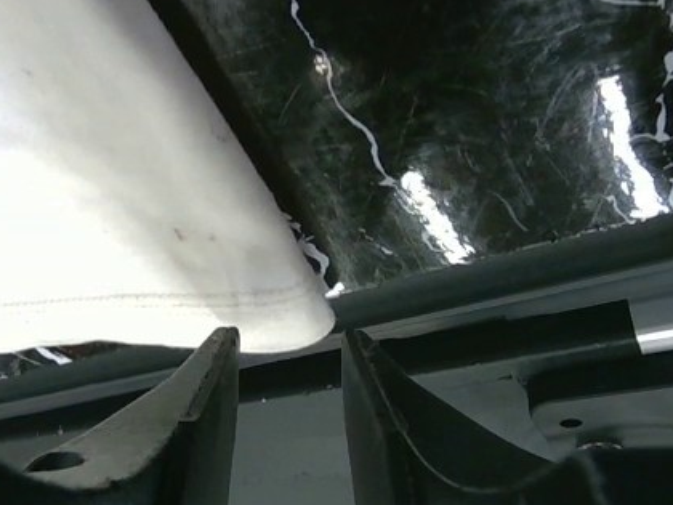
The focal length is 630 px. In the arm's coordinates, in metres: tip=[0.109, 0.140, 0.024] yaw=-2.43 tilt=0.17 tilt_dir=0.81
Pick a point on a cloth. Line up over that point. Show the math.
Cloth: at (13, 172)
Spot straight below the gripper: (293, 325)
Gap right in the image ~ -0.062 m
Gap up in the image ~ 0.037 m
Image right, in the arm's axes = (cos(yaw), sin(yaw)) = (cos(-2.43), sin(-2.43)) = (-0.757, -0.653)
Image up, in the arm's axes = (-sin(yaw), cos(yaw)) = (0.653, -0.757)
Move = gap right * image right + gap up * image up = -0.062 * (-0.757, -0.653) + 0.037 * (0.653, -0.757) = (0.071, 0.012) m
New position = tip + move = (0.109, 0.140) + (0.071, 0.012) = (0.180, 0.152) m
Length of the move = sqrt(0.071**2 + 0.012**2) = 0.072 m
Lined up before moving (within 0.02 m)? 0.072 >= 0.02, so no
